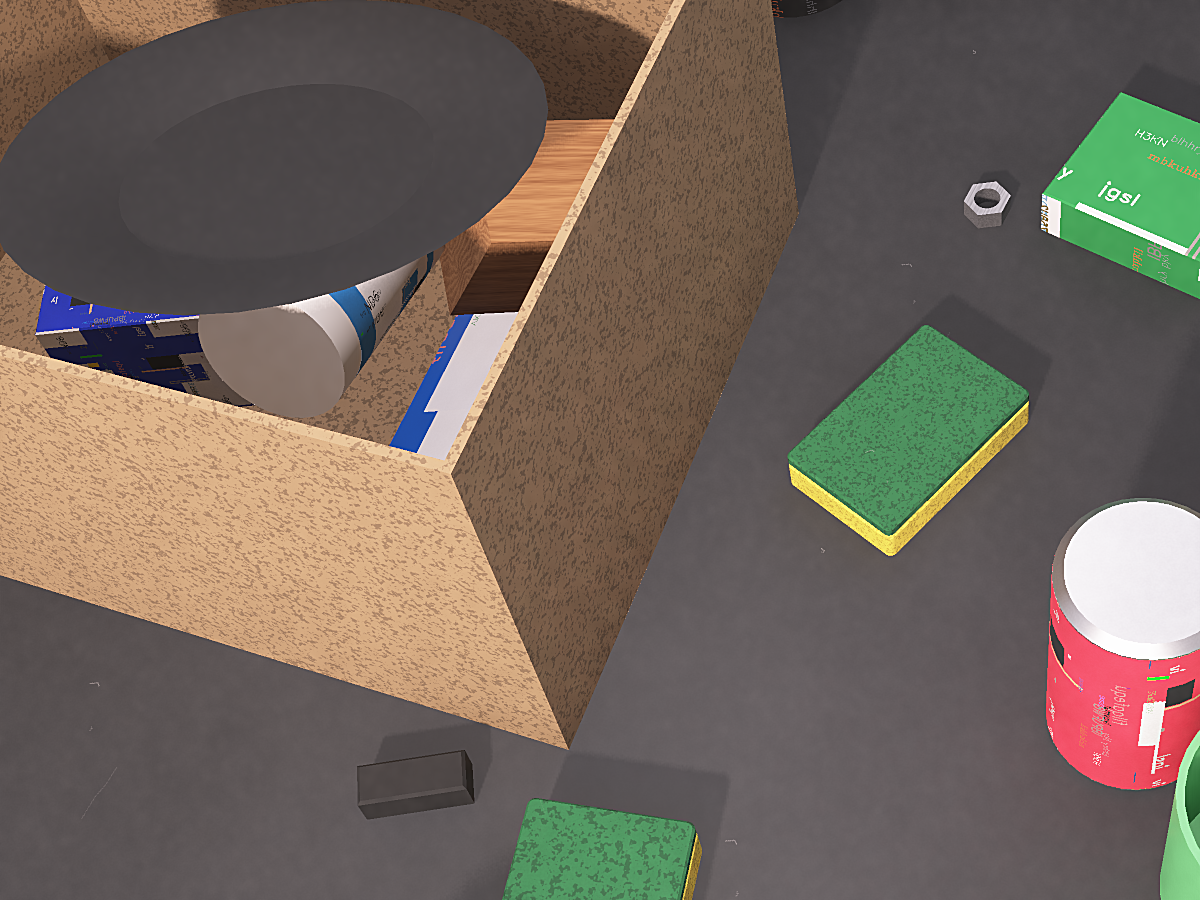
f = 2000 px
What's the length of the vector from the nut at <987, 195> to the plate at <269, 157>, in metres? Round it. 0.35
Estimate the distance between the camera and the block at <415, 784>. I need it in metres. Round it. 0.83
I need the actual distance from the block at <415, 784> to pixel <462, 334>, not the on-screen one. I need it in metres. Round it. 0.21
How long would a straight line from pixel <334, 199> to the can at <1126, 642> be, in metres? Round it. 0.35
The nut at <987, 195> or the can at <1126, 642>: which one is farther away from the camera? nut
